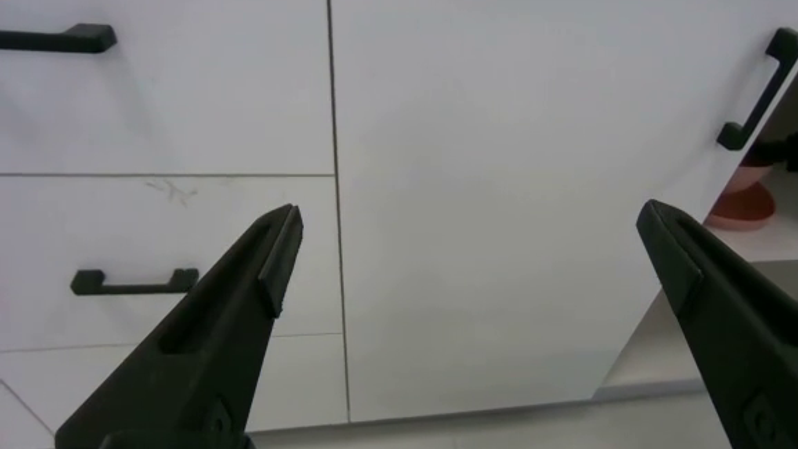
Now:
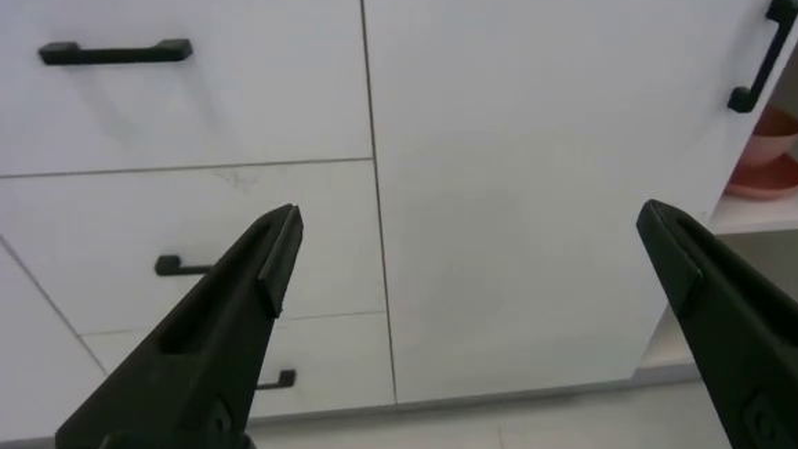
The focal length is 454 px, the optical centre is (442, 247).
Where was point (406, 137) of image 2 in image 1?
[373, 154]
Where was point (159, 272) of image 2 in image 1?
[76, 291]
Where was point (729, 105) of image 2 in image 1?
[718, 141]
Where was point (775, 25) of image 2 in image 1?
[775, 63]
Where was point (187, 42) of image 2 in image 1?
[109, 29]
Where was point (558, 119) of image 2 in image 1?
[542, 145]
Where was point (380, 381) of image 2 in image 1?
[332, 400]
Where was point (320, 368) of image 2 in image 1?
[268, 387]
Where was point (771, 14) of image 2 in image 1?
[771, 51]
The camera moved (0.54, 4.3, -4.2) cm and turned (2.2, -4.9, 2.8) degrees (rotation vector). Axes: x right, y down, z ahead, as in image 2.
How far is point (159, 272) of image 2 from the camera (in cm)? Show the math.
In image 1: (76, 291)
Lens distortion: small
With the camera's turn undone = (76, 291) rotated by (-2.2, 4.9, -2.8) degrees = (137, 321)
Parallax in y = 321 - 272 = 49 px
Pixels from centre = 321 - 247 = 74 px
Depth = (focal length * move down - pixels from centre * move ahead) / parallax = (454 * 4.3 - 74 * (-4.2)) / 49 = (1952.2 - (-310.8)) / 49 = 2263 / 49 = 46.2 cm
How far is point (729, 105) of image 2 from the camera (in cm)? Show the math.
In image 1: (718, 141)
Lens distortion: small
With the camera's turn undone = (718, 141) rotated by (-2.2, 4.9, -2.8) degrees = (766, 139)
Parallax in x = 766 - 729 = 37 px
Pixels from centre = 766 - 442 = 324 px
Depth = (focal length * move right - pixels from centre * move ahead) / parallax = (454 * 0.54 - 324 * (-4.2)) / 37 = (245.16 - (-1360.8)) / 37 = 1605.96 / 37 = 43.4 cm
